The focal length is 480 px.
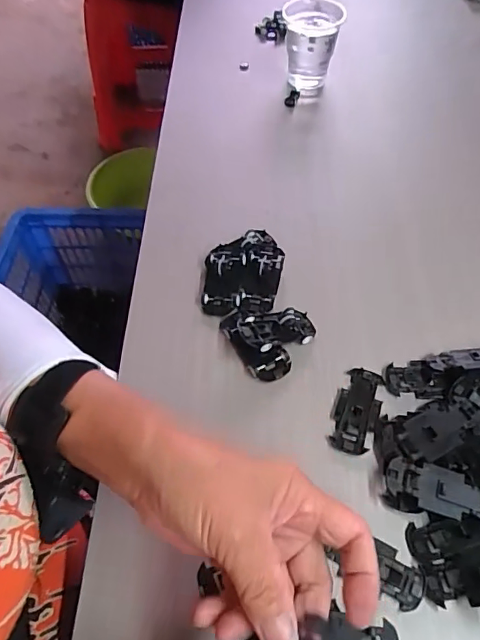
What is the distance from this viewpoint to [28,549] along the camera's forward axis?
0.249 m

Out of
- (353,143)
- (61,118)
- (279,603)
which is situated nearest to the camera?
(279,603)

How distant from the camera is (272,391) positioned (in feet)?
1.161

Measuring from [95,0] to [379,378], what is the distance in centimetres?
139.5

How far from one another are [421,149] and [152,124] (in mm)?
998

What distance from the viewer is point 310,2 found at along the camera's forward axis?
1.735 ft

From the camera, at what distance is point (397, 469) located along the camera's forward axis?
1.014 feet

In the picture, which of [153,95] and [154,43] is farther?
[153,95]

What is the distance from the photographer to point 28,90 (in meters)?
1.815

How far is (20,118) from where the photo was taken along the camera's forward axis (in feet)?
5.618

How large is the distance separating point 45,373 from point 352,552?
7.75 inches

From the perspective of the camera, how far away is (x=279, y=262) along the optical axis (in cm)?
40.6

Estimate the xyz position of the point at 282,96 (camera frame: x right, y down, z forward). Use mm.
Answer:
(50, -259, 561)

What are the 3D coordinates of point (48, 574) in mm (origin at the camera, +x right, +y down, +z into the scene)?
(-123, 163, 310)

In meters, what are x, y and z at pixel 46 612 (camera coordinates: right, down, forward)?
(-0.117, 0.177, 0.291)

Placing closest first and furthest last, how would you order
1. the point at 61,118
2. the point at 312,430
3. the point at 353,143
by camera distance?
the point at 312,430
the point at 353,143
the point at 61,118

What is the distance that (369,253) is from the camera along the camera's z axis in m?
0.822

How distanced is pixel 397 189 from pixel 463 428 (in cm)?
52.0

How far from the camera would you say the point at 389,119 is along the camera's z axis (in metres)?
0.680

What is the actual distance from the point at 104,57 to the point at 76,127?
0.415 m

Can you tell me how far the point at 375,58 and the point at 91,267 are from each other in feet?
2.222

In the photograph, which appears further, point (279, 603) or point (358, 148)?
point (358, 148)

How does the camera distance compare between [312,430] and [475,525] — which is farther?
[312,430]
